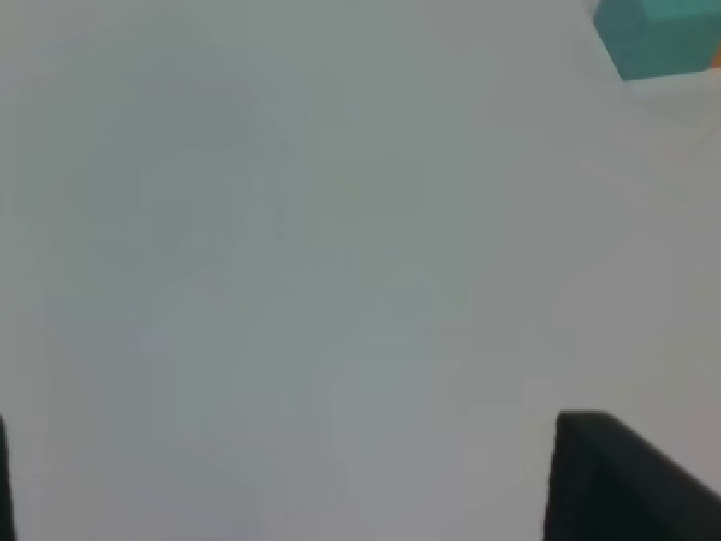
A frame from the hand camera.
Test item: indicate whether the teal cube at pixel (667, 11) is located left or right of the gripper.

Right, no doubt.

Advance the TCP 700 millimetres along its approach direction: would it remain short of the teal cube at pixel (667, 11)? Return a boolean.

False

